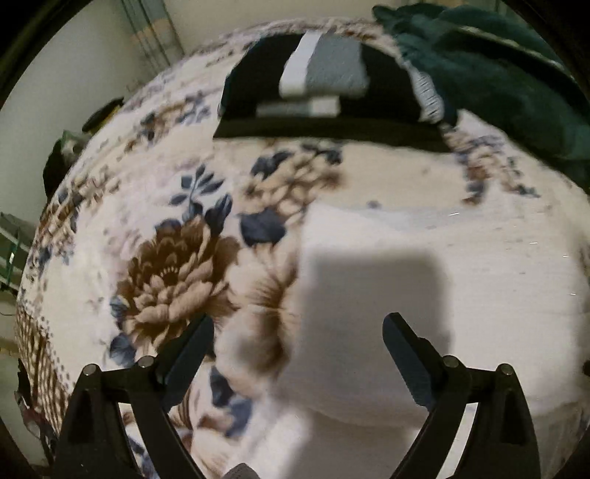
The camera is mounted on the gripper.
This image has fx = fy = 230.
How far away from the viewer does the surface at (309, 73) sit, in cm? About 19.5 cm.
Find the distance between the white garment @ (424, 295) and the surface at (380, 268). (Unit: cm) About 4.3 cm.
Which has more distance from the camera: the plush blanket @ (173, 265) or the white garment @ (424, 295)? The plush blanket.
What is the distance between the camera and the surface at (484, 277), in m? About 0.148 m.
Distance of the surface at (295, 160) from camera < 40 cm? Yes.
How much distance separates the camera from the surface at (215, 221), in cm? About 20.6 cm.
